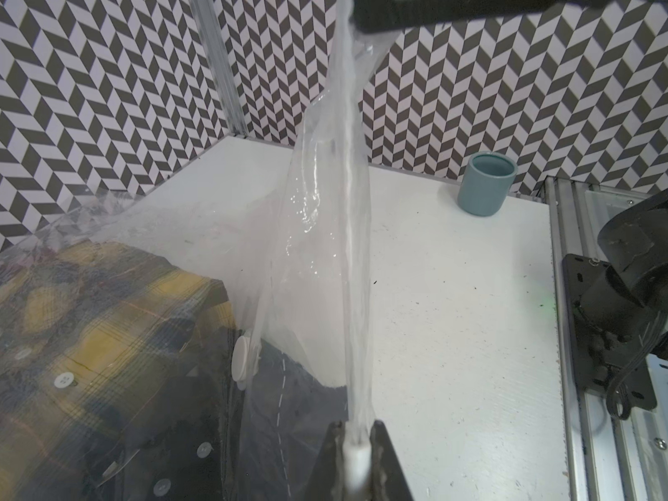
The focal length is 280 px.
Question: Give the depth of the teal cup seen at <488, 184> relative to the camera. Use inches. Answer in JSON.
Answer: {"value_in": 16.9}

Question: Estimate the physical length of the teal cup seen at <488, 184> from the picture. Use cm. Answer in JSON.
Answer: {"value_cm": 10.1}

